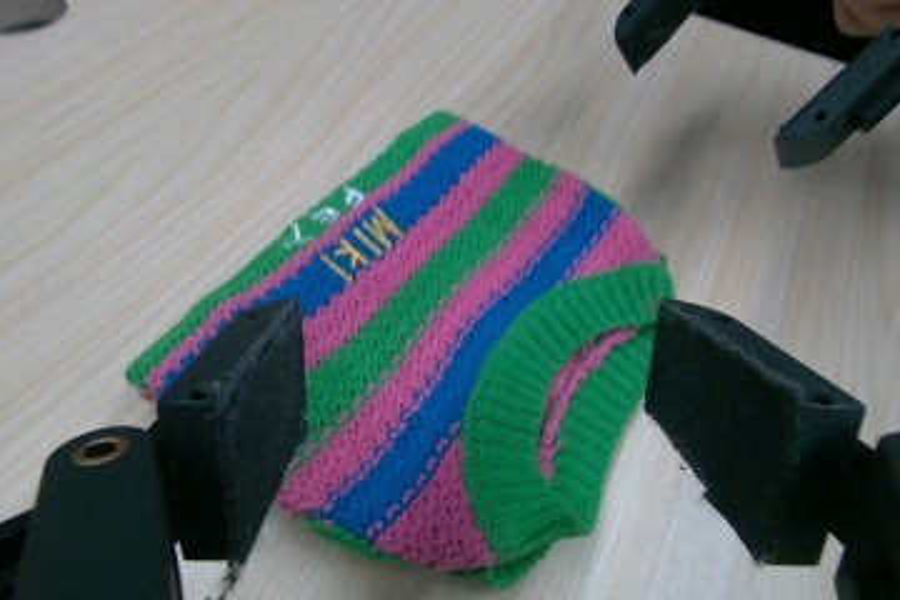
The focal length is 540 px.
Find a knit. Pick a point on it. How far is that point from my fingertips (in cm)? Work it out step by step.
Where the fingertips would meet: at (476, 336), depth ≈ 11.4 cm
Knit: at (476, 278), depth ≈ 19.1 cm
Forward = object depth − fingertip depth = 19.1 − 11.4 = 7.7 cm
Right of the fingertips ≈ 0.7 cm
Down from the fingertips ≈ -1.5 cm
Total distance = √(forward² + right² + down²) = √(7.7² + 0.7² + (-1.5)²) = 7.9 cm
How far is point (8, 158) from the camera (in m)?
0.228
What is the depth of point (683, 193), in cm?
24.9
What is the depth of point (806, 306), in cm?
21.6
